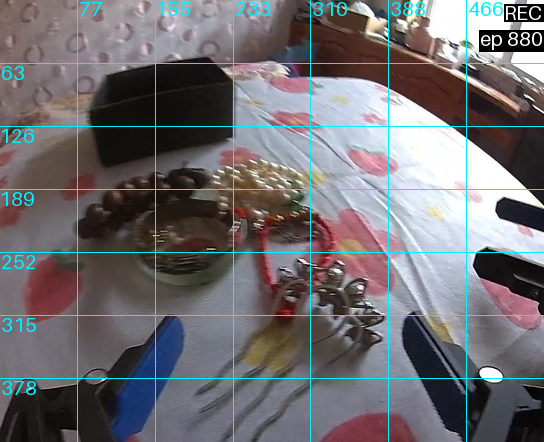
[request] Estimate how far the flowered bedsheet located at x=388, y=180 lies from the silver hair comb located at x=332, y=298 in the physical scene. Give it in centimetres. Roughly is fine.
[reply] 14 cm.
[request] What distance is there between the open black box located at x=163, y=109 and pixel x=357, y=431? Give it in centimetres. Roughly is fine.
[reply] 25 cm.
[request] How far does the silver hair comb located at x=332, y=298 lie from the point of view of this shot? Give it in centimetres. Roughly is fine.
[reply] 14 cm.
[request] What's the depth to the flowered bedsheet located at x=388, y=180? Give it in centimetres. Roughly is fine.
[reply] 23 cm.
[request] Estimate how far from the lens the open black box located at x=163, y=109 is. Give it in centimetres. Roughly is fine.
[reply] 21 cm.
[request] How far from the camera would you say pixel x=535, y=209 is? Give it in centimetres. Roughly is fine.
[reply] 14 cm.
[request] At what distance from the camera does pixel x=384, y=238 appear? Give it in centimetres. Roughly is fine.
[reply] 18 cm.
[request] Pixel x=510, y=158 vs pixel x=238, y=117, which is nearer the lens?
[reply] Pixel x=238, y=117.
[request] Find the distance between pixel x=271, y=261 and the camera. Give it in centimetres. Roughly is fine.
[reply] 17 cm.
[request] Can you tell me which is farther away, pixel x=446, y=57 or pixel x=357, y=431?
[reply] Pixel x=446, y=57.
